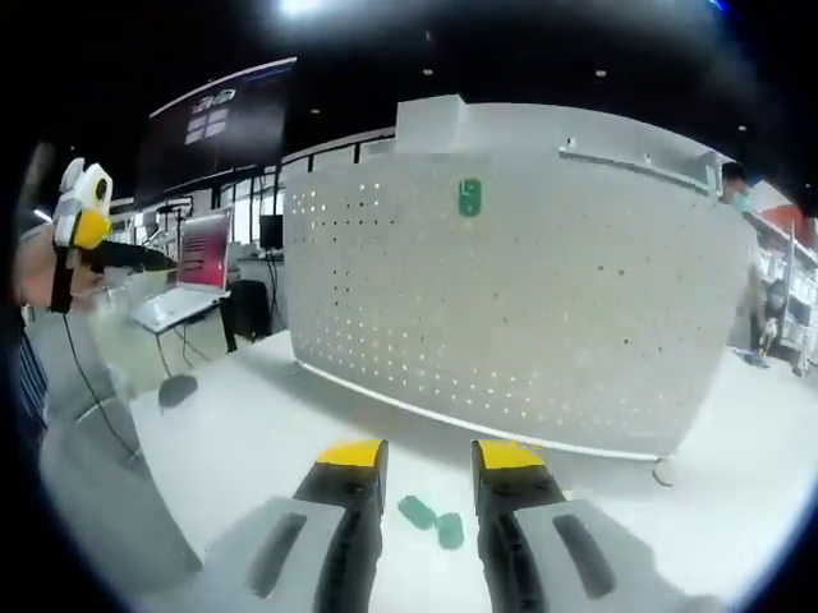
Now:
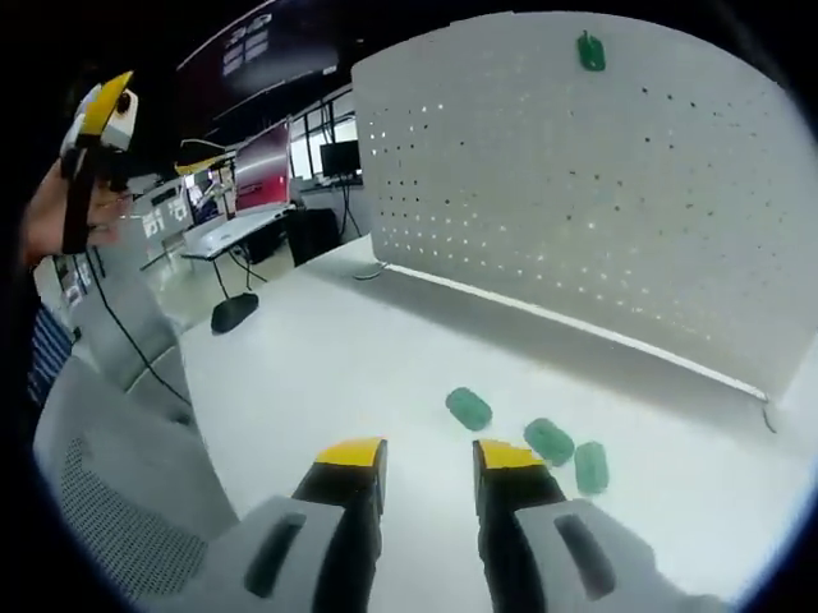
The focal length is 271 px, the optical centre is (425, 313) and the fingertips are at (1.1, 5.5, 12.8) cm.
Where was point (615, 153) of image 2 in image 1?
[495, 286]
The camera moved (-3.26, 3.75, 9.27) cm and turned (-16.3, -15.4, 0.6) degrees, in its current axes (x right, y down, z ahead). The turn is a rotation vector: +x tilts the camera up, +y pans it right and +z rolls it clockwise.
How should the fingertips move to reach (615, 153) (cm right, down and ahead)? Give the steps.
Same point in image 1: (495, 286)
Lens distortion: too large to triangulate
Depth by eye ≈ 17.3 cm
Right of the camera ≈ 17.8 cm
Down from the camera ≈ -15.0 cm
From the fingertips = (right, down, depth) - fingertips = (17.8, -15.0, 17.3) - (1.1, 5.5, 12.8) = (16.7, -20.5, 4.5) cm
Between the fingers? no
